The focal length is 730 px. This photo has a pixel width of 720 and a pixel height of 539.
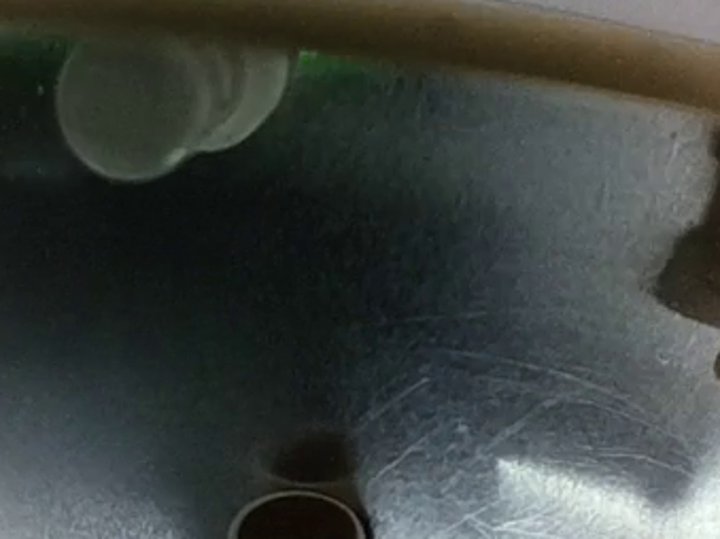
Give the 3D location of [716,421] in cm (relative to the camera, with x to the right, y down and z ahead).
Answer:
(4.6, 2.0, 8.6)

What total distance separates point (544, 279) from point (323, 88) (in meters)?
0.032

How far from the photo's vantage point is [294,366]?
86 mm

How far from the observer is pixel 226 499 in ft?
0.311

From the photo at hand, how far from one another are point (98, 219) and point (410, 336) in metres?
0.039

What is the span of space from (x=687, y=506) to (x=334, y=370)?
53mm

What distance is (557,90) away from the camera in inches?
2.88

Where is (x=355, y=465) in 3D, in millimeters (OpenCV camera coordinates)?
(0, 25, 91)

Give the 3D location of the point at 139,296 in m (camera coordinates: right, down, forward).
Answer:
(-0.026, 0.003, 0.085)

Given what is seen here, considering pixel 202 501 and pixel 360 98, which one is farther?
pixel 202 501

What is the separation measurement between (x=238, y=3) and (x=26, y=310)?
47 millimetres

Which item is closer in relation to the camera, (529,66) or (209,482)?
(529,66)

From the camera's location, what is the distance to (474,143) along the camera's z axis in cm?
7.5

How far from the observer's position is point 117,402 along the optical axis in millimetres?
90

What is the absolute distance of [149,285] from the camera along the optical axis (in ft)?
0.275

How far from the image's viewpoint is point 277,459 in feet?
0.301

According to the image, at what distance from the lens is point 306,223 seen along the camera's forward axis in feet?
0.262

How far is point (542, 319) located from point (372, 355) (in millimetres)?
20

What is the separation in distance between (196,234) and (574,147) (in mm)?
43

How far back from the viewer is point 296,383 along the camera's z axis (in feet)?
0.287
